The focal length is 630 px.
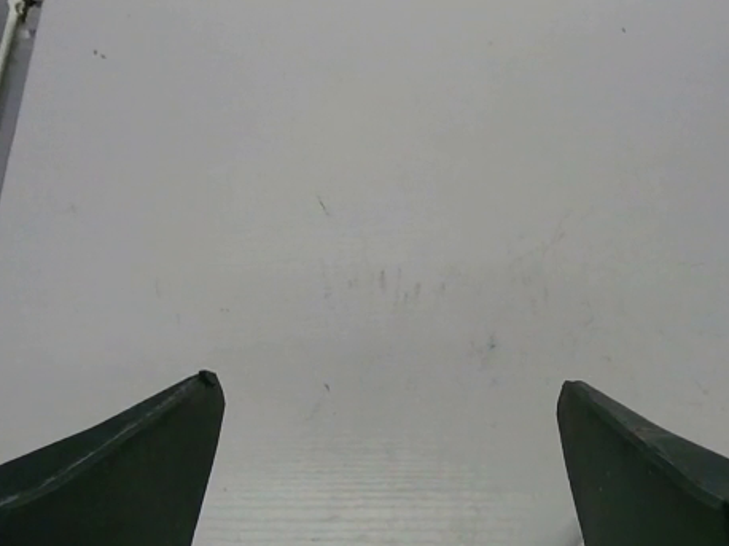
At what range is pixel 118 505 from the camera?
10.0 cm

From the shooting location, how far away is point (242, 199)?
1.288 ft

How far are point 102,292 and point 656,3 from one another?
44.3cm

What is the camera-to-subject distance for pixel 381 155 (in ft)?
1.341

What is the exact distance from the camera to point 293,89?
431mm

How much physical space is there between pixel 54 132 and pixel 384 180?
210 millimetres

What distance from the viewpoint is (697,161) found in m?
0.410

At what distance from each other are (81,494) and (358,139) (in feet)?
1.138

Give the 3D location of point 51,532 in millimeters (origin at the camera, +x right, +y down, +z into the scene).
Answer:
(-41, 34, 82)

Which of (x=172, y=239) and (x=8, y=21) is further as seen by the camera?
(x=8, y=21)

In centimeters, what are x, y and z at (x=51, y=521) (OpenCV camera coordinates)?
(-4.1, 3.3, 8.2)

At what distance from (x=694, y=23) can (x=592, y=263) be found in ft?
0.762

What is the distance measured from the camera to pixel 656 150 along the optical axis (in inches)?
16.27

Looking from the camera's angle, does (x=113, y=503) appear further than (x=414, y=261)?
No

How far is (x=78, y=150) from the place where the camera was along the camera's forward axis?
1.338 feet

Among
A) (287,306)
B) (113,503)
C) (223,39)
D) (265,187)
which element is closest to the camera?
(113,503)

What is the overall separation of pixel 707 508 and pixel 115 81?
0.444 metres

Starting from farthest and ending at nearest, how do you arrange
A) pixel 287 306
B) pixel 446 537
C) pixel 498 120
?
pixel 498 120 > pixel 287 306 > pixel 446 537

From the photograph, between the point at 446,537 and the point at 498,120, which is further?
the point at 498,120

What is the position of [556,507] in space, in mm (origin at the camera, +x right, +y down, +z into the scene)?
(99, 121, 310)

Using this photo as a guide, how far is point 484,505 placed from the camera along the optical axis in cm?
31.1

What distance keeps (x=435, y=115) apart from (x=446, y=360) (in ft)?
0.563

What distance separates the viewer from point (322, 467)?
0.320 metres
